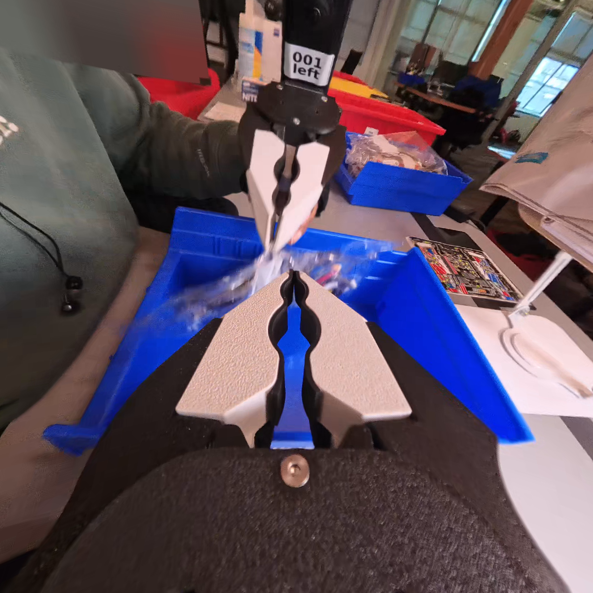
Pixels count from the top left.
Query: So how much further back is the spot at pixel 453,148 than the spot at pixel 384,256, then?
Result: ~322.2 cm.
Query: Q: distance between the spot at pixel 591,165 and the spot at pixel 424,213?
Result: ~37.3 cm.
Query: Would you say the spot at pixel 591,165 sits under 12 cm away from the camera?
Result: No.
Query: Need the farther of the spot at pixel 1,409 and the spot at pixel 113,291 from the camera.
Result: The spot at pixel 113,291.
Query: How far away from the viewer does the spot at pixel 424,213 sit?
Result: ~64.4 cm.
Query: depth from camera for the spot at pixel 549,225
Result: ~29.4 cm.
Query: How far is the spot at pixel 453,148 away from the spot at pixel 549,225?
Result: ~427.0 cm.
